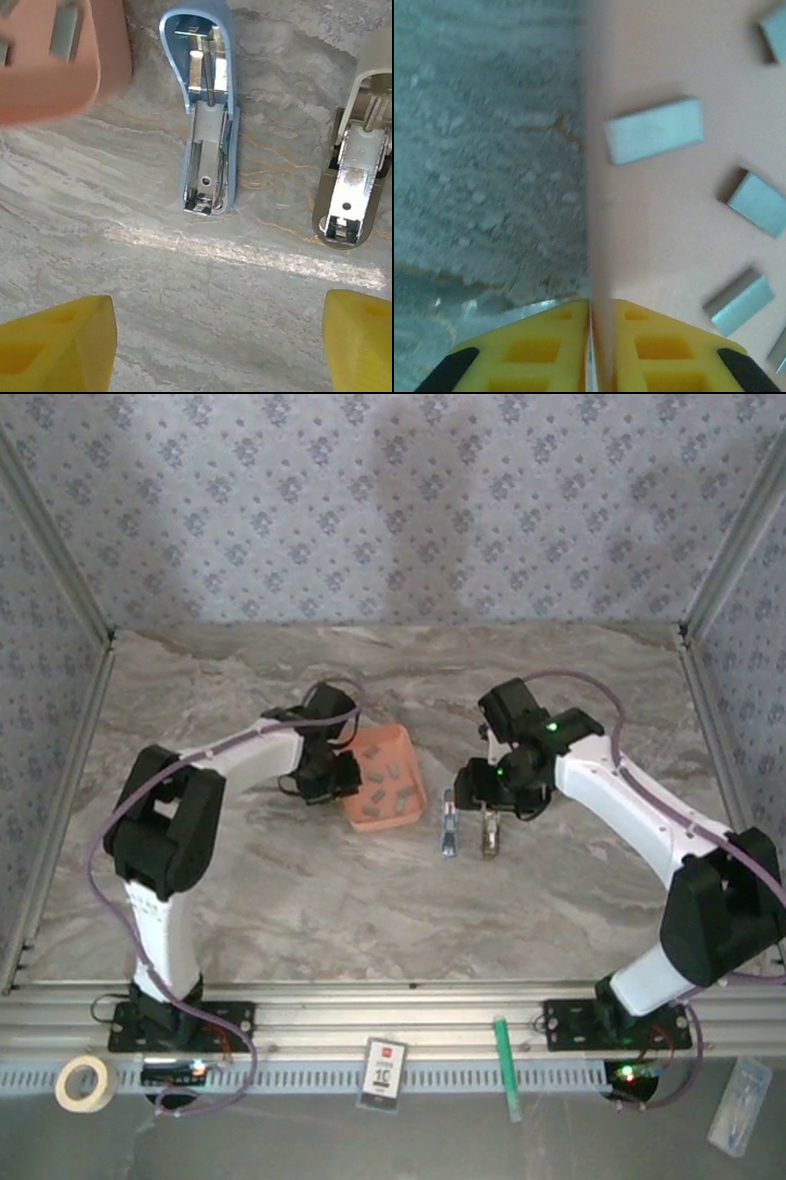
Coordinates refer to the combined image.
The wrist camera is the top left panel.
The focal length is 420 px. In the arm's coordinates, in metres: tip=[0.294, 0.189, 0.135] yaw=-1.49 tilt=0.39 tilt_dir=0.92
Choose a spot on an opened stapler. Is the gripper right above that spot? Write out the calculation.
Opened stapler: pixel (208, 109)
Spot straight below the gripper: (289, 182)
Gap right in the image ≈ -0.034 m
Gap up in the image ≈ 0.036 m
Image right, in the arm's axes = (cos(yaw), sin(yaw)) = (cos(-1.49), sin(-1.49)) = (0.081, -0.997)
Image up, in the arm's axes = (-sin(yaw), cos(yaw)) = (0.997, 0.081)
Move = gap right · image right + gap up · image up = -0.034 · (0.081, -0.997) + 0.036 · (0.997, 0.081) = (0.033, 0.037) m
Goal = tip + move = (0.294, 0.189) + (0.033, 0.037) = (0.327, 0.226) m
Length of the move = √(0.033² + 0.037²) = 0.050 m
Lined up (within 0.02 m)? 0.050 ≥ 0.02, so no
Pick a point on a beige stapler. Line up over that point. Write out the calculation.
Beige stapler: pixel (371, 147)
Spot straight below the gripper: (289, 182)
Gap right in the image ≈ 0.036 m
Gap up in the image ≈ 0.022 m
Image right, in the arm's axes = (cos(yaw), sin(yaw)) = (cos(-1.49), sin(-1.49)) = (0.081, -0.997)
Image up, in the arm's axes = (-sin(yaw), cos(yaw)) = (0.997, 0.081)
Move = gap right · image right + gap up · image up = 0.036 · (0.081, -0.997) + 0.022 · (0.997, 0.081) = (0.025, -0.034) m
Goal = tip + move = (0.294, 0.189) + (0.025, -0.034) = (0.319, 0.155) m
Length of the move = √(0.025² + (-0.034)²) = 0.042 m
Lined up before the move (within 0.02 m)? 0.042 ≥ 0.02, so no
